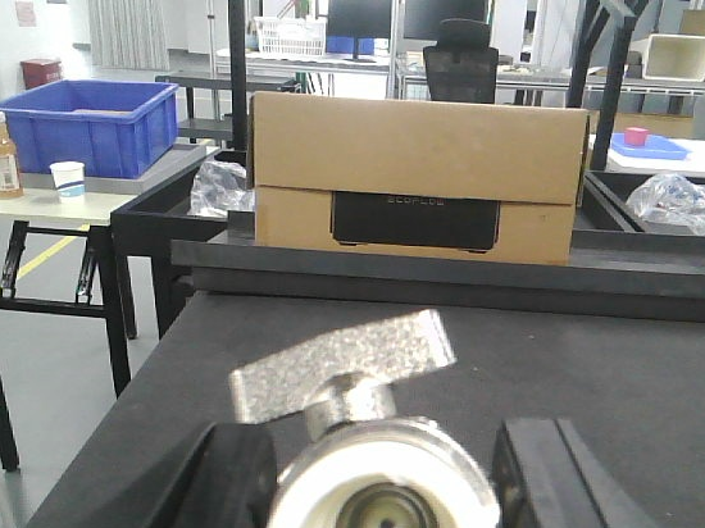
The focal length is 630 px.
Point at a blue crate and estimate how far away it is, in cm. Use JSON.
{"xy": [87, 122], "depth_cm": 140.2}
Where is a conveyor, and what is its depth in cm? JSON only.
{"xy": [645, 386], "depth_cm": 76.8}
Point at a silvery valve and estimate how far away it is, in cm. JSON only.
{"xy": [382, 514], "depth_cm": 10.0}
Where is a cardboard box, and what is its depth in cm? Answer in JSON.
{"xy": [414, 173], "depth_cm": 87.9}
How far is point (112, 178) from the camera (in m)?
1.43
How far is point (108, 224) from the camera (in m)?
1.31
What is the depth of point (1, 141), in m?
1.35
